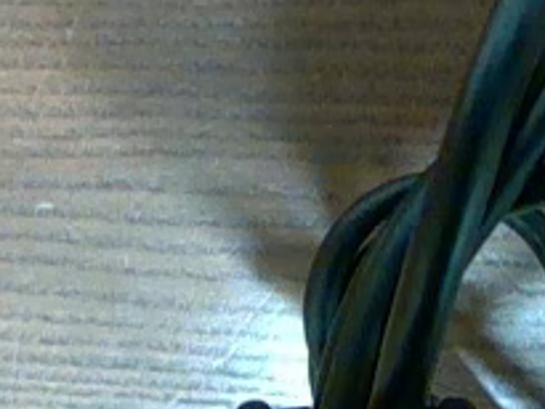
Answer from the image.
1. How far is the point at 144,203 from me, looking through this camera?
5.7 in from the camera.
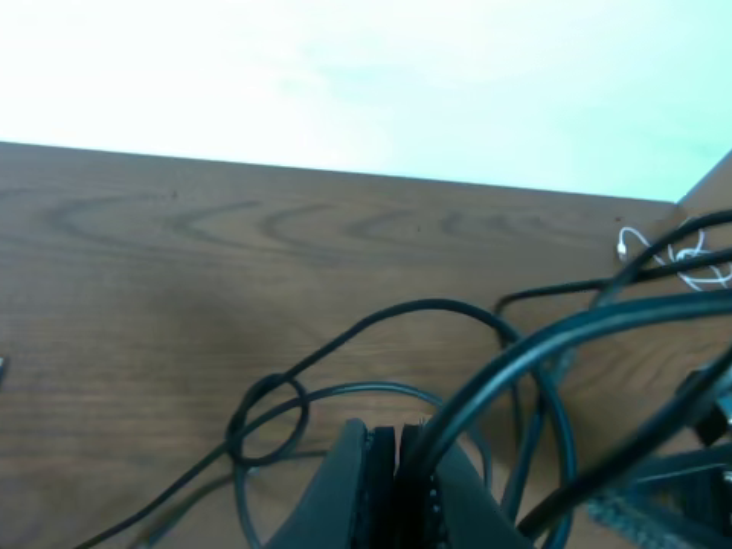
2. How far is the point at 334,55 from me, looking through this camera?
21.2 in from the camera.
